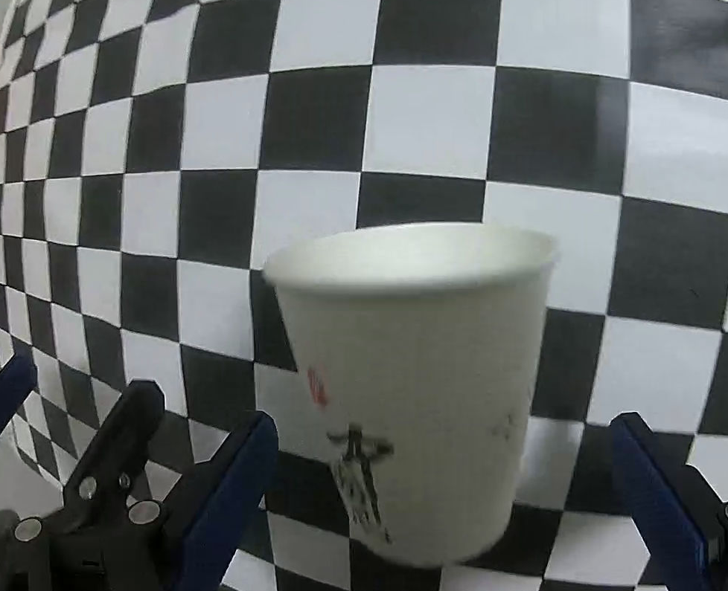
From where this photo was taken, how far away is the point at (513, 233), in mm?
about 156 millimetres
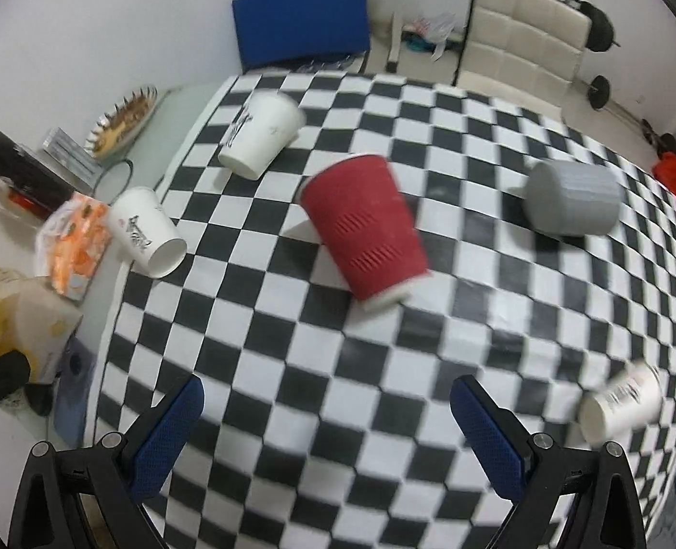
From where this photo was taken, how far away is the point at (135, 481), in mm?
about 52 millimetres
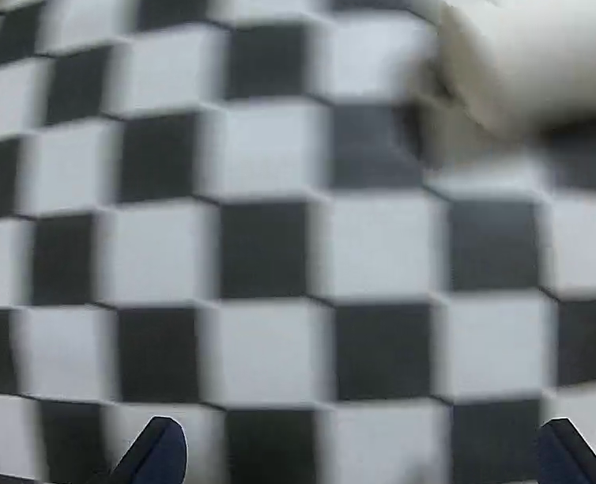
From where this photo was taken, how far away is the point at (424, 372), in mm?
about 174 millimetres
